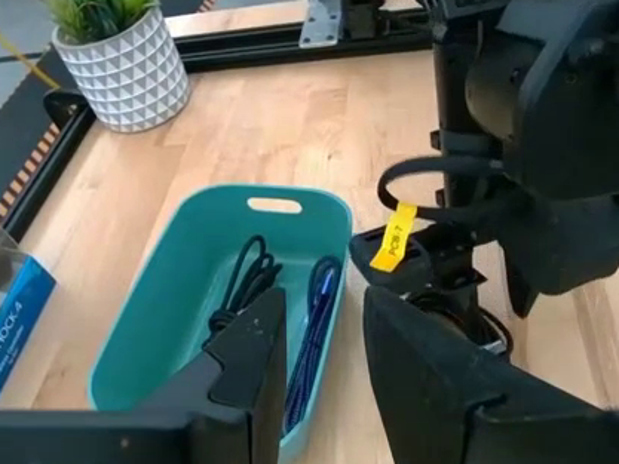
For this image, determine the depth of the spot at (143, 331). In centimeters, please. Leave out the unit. 35.5
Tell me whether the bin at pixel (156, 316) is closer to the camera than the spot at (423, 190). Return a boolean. True
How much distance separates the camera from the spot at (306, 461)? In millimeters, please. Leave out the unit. 337
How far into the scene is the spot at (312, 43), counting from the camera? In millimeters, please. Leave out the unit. 648
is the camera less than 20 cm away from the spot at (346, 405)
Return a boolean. False
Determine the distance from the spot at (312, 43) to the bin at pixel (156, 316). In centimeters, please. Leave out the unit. 44.2
